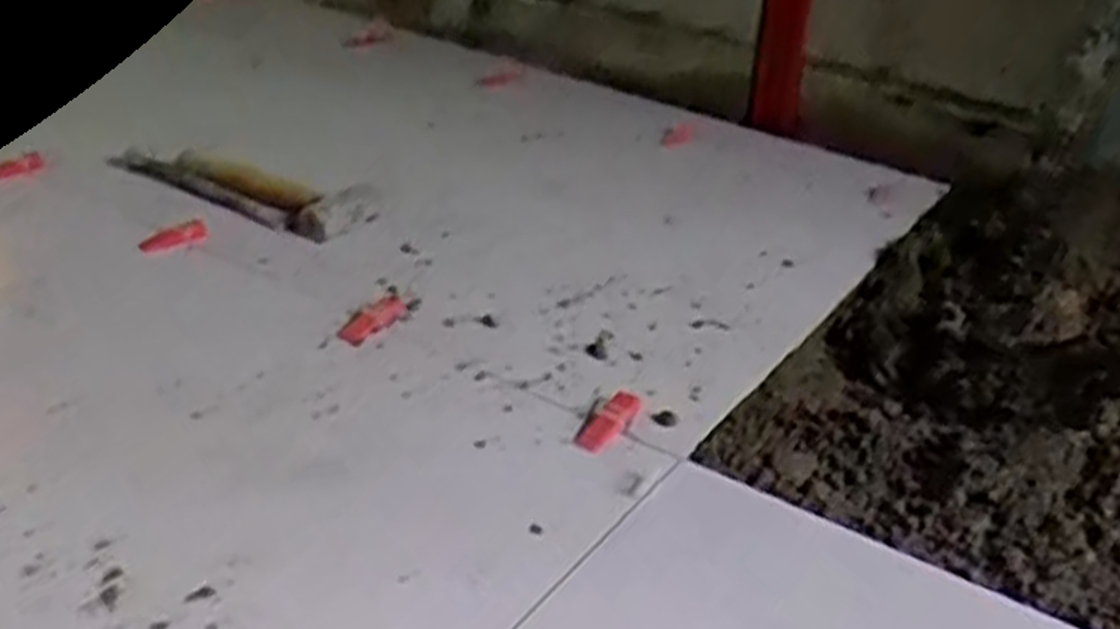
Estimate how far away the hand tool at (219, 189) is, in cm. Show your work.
Edges: (116, 157), (326, 240)
Real size across the line of sight ≈ 25.9 cm
Apparent size = √((326 − 116)² + (240 − 157)²) = 226 px
Focal length ≈ 1110 px
Depth = focal length × real size ÷ apparent size = 1110 × 25.9 ÷ 226 = 127.2 cm
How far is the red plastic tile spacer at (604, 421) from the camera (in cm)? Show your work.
Edges: (581, 448), (635, 394)
Real size across the line of sight ≈ 6.4 cm
Apparent size = √((635 − 581)² + (448 − 394)²) = 76 px
Depth = focal length × real size ÷ apparent size = 1110 × 6.4 ÷ 76 = 93.5 cm
